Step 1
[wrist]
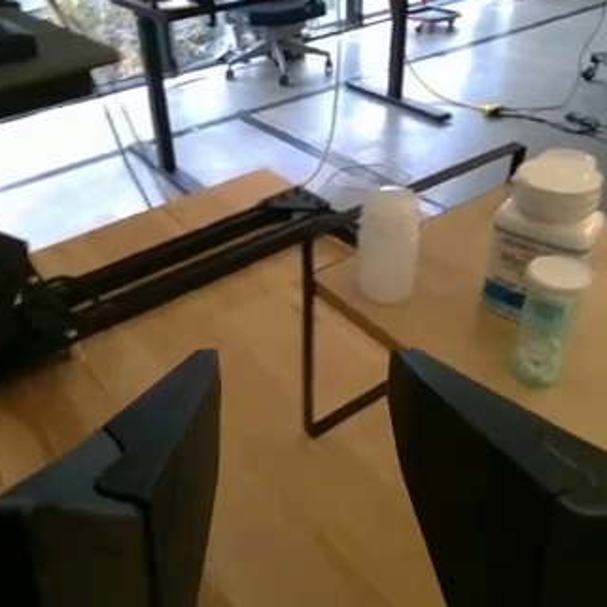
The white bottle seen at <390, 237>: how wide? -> Approx. 0.036 m.
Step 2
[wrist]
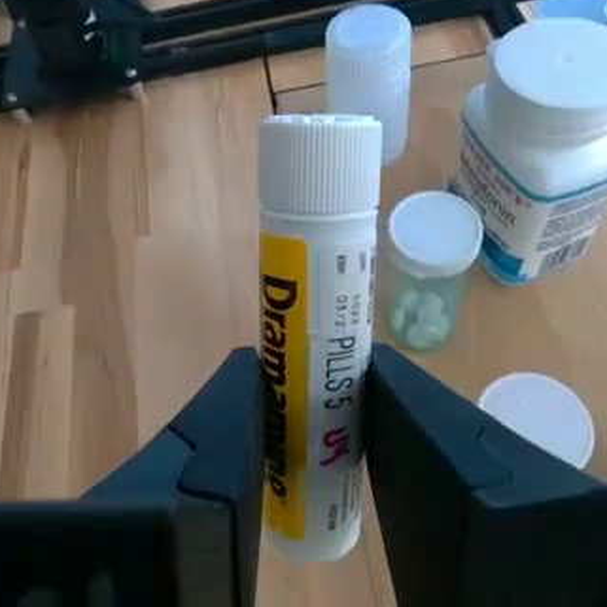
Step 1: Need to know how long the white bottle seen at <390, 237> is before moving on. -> Approx. 0.068 m.
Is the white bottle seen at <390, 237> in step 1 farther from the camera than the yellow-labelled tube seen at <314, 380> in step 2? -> Yep.
